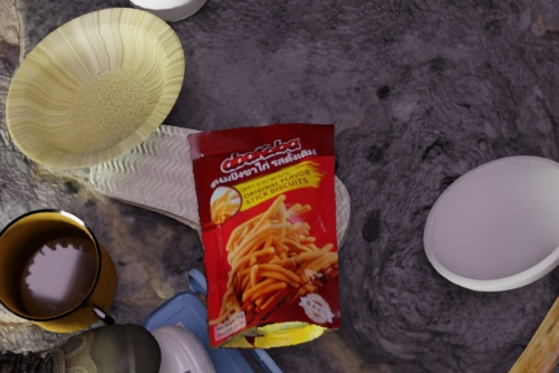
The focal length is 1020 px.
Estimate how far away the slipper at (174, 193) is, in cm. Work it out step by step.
Edges: (111, 160), (345, 240)
Real span across the line of sight: about 23.5 cm
Span in pixels = sqrt((345 - 111)^2 + (240 - 160)^2) = 247 px
Distance from the camera = focal length * real span / span in pixels = 1020 * 23.5 / 247 = 97.0 cm
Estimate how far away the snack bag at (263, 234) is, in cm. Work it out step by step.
Edges: (260, 127), (280, 346)
Real span across the line of sight: about 19.5 cm
Span in pixels = sqrt((280 - 260)^2 + (346 - 127)^2) = 220 px
Distance from the camera = focal length * real span / span in pixels = 1020 * 19.5 / 220 = 90.4 cm
